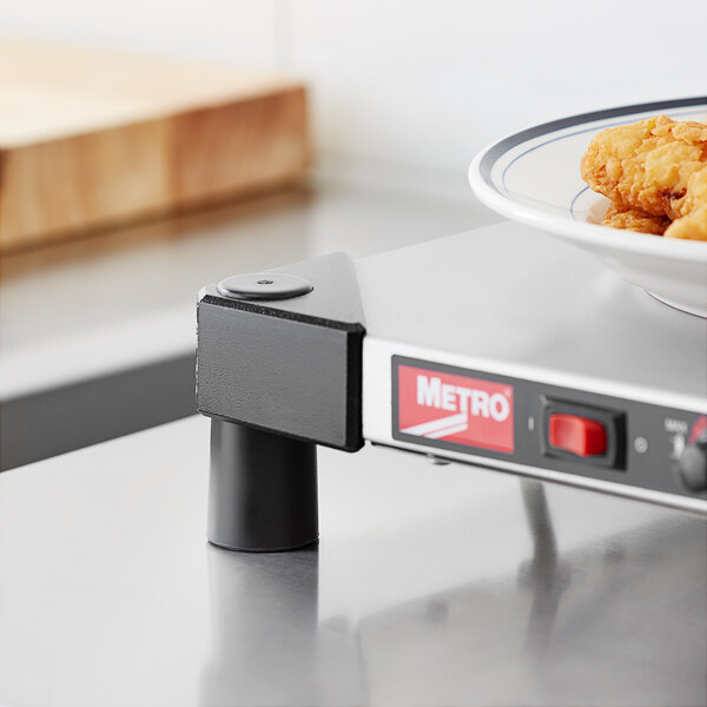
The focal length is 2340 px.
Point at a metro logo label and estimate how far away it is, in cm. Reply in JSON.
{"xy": [455, 409], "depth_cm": 77.1}
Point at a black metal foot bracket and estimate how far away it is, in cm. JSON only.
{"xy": [277, 395], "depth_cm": 80.7}
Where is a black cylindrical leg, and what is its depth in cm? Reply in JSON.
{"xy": [261, 490], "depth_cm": 86.3}
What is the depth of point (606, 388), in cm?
73.9
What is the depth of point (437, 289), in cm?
83.8
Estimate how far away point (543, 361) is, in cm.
75.8
